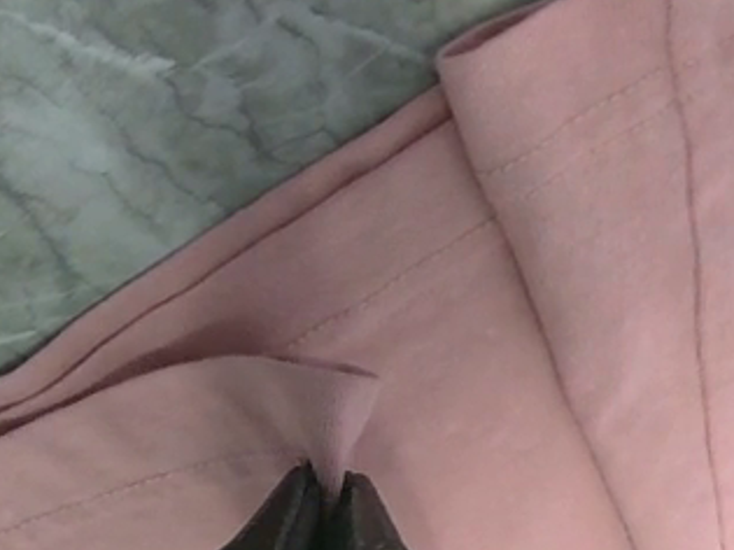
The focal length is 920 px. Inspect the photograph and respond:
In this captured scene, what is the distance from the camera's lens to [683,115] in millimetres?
153

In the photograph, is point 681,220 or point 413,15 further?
point 681,220

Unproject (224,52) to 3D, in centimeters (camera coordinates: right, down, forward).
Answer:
(-2.0, -3.1, 13.5)

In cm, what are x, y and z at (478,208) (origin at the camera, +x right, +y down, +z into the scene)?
(1.9, -1.1, 15.7)

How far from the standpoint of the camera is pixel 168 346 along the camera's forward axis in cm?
15.5

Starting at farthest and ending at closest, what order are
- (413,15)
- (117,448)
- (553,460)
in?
(553,460), (117,448), (413,15)

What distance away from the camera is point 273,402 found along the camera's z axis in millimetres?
164

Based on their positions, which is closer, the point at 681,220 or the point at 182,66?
the point at 182,66

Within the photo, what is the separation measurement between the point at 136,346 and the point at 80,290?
13mm

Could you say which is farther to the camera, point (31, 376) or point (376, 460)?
point (376, 460)

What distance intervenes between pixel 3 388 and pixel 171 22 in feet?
0.22

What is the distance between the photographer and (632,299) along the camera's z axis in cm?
16.9

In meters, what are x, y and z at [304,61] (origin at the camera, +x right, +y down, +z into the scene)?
(-0.009, -0.031, 0.138)

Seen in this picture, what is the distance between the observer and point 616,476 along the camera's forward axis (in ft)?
0.63

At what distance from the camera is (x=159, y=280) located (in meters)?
0.15

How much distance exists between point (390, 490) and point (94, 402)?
2.47 inches

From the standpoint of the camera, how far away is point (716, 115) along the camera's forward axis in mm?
155

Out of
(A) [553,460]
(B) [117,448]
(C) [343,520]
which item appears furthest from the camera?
(A) [553,460]

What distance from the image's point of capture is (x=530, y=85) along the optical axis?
0.472 feet

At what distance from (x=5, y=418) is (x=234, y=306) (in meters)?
0.04

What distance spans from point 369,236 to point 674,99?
54mm

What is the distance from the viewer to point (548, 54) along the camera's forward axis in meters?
0.14

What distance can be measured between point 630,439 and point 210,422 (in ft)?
0.29
